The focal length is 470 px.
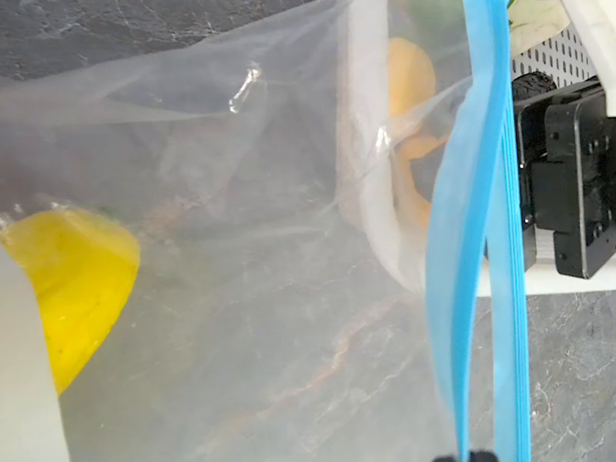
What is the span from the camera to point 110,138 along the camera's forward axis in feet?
0.82

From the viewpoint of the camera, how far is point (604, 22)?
0.15 m

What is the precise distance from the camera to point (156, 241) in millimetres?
252

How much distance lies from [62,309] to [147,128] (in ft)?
0.38

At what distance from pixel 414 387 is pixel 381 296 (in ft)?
0.20

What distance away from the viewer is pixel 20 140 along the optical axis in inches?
9.34

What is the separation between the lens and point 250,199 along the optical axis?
10.63 inches

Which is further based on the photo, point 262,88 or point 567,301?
point 567,301

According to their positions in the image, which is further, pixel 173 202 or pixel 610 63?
pixel 173 202

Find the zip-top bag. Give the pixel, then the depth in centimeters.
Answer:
[245, 311], 26.6 centimeters

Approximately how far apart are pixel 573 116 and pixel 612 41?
37 millimetres

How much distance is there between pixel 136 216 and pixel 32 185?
0.04 metres

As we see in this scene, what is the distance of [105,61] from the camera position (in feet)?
0.82

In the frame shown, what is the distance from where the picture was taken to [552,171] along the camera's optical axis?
0.530ft

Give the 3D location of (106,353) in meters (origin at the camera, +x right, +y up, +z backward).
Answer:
(-0.081, -0.049, -0.243)

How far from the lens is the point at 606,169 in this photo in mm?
163

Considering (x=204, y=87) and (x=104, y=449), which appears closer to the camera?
(x=104, y=449)

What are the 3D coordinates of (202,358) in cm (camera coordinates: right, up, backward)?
(-4.6, -5.7, -25.7)
